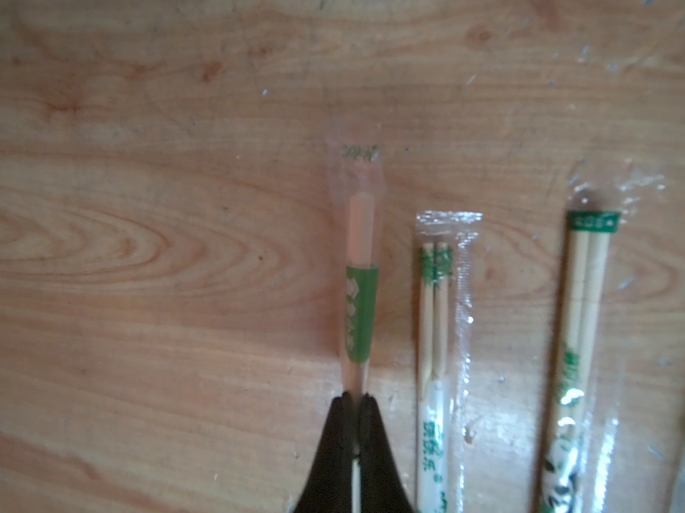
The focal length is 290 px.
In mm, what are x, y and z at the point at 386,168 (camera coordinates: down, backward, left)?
(-30, -102, -16)

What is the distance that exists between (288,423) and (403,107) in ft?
0.411

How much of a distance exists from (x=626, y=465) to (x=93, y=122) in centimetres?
24.0

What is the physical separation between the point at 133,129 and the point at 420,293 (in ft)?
0.425

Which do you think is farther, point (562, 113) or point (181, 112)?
point (181, 112)

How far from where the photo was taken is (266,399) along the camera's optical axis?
0.125 metres

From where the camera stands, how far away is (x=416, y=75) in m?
0.095

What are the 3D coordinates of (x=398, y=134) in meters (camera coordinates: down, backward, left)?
(-0.040, -0.099, -0.020)

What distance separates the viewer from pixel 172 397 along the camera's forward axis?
0.439ft

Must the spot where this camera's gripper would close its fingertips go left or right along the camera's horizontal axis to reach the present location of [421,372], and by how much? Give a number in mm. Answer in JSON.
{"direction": "right", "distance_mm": 27}

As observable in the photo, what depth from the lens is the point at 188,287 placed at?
0.124 m

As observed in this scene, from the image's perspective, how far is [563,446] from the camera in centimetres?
10.0

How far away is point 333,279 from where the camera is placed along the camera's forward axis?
0.111 meters

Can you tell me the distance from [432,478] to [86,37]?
0.215 metres

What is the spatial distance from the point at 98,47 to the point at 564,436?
8.80 inches

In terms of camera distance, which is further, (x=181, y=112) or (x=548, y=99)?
(x=181, y=112)

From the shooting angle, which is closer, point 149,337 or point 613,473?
point 613,473

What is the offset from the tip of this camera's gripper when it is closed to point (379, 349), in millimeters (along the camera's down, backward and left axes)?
(-14, -16, -12)

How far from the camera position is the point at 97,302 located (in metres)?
0.134

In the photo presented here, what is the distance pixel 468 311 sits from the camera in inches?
4.08

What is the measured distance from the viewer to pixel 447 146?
9.7 centimetres

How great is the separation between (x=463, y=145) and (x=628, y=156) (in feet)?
0.166

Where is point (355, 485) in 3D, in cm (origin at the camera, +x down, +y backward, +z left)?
(4.6, -6.3, -0.3)

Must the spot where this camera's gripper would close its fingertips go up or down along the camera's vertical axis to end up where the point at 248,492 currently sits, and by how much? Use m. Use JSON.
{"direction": "down", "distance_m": 0.052}

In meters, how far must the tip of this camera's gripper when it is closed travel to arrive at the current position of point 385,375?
0.022
